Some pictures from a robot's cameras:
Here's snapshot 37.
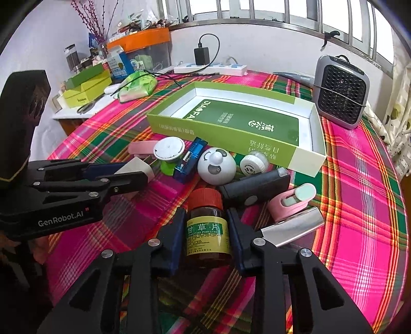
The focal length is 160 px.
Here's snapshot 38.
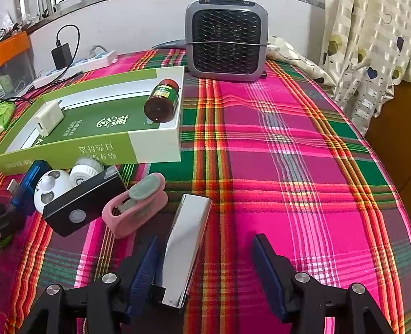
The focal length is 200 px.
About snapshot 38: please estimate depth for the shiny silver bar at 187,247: The range from the camera to the shiny silver bar at 187,247 is 4.3 inches.
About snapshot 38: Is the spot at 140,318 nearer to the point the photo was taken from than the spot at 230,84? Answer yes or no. yes
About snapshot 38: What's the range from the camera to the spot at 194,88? From where the picture was taken, the spot at 194,88 is about 10.6 inches away.
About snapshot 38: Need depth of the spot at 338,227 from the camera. Along the camera's viewing axis, the spot at 338,227 is 4.9 inches out.
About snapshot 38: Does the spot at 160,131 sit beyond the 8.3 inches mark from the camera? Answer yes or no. no
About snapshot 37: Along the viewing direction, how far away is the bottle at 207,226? The bottle at 207,226 has a depth from the camera of 3.7 inches.
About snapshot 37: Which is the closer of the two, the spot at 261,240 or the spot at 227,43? In the depth comparison of the spot at 261,240 and the spot at 227,43, the closer one is the spot at 261,240.
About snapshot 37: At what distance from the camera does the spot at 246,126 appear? The spot at 246,126 sits 8.8 inches from the camera.
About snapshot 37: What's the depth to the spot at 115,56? The distance between the lens and the spot at 115,56 is 18.0 inches.
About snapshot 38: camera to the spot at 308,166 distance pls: The depth at the spot at 308,166 is 6.6 inches.
